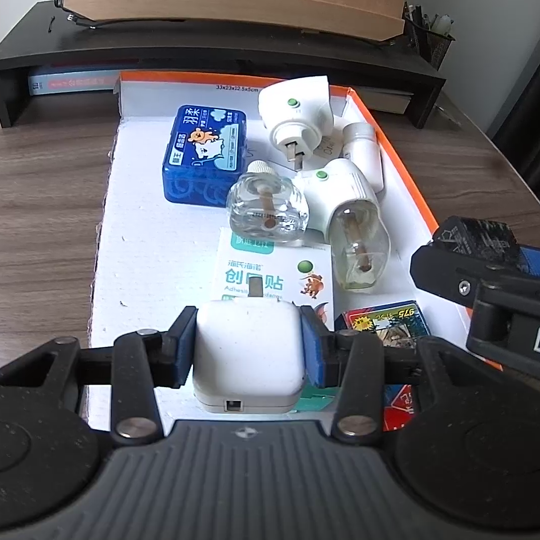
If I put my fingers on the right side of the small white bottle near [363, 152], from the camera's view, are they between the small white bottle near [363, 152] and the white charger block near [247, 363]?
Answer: no
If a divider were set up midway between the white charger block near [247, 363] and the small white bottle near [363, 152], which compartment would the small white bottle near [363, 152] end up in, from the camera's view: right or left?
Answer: right
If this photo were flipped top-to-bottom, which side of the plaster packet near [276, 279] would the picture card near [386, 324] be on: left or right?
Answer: right
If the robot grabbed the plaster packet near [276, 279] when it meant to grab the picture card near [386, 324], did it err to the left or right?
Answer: left
